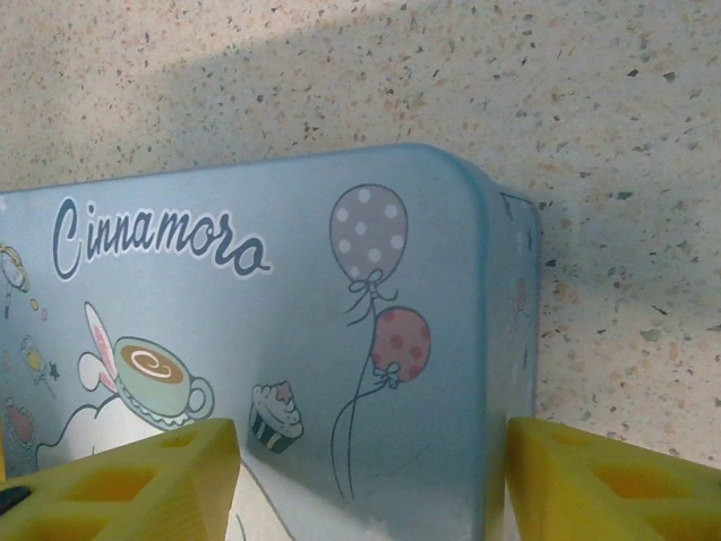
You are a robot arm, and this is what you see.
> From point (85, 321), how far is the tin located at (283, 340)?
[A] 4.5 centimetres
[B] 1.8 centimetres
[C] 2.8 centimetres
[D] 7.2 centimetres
D
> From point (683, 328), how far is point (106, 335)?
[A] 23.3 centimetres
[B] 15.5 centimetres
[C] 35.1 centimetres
B
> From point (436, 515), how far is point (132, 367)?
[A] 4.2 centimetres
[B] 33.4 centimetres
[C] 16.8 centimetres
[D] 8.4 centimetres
D
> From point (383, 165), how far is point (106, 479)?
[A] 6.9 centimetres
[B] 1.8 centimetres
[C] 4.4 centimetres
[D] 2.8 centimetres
A
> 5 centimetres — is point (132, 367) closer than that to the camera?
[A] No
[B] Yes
A
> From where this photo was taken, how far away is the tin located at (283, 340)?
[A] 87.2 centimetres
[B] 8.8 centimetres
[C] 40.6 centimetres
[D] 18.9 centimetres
B
